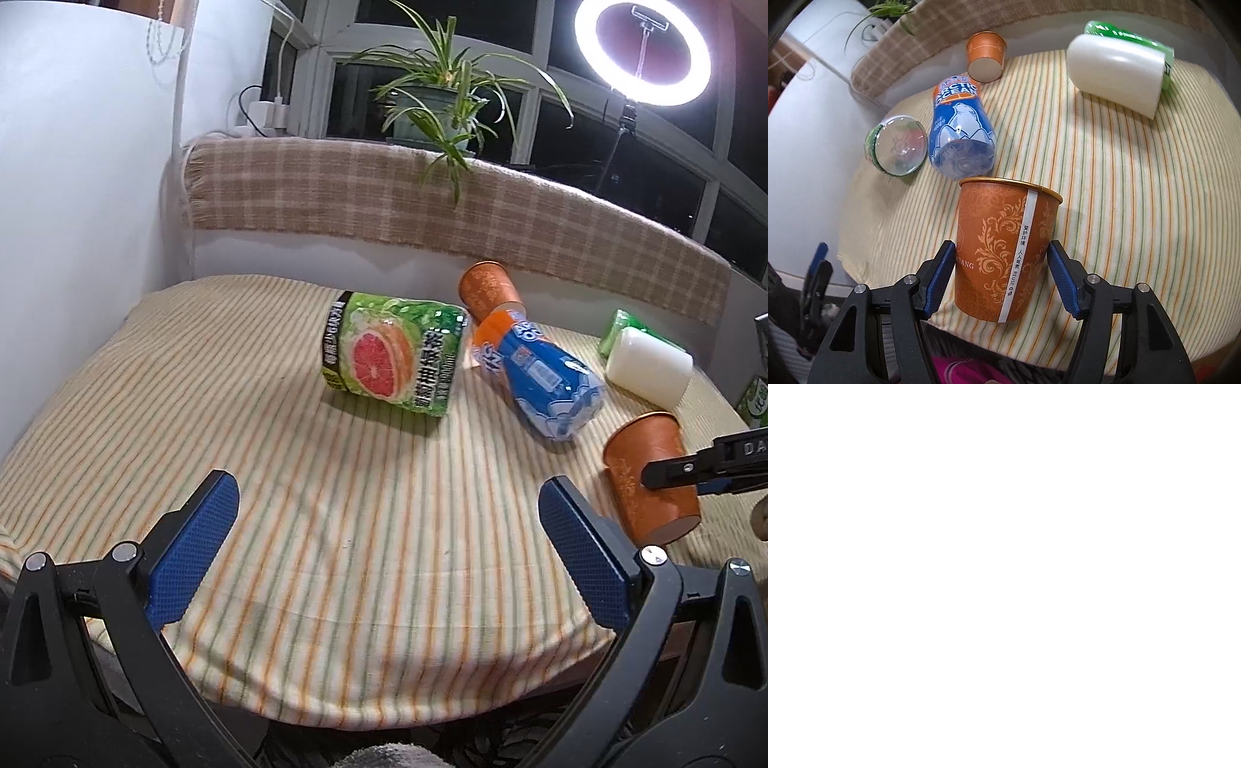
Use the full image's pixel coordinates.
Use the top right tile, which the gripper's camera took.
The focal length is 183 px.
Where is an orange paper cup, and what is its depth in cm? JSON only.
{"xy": [1004, 251], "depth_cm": 9.2}
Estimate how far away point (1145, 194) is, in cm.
11.5
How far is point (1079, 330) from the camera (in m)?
0.102
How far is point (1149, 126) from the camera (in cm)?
12.7
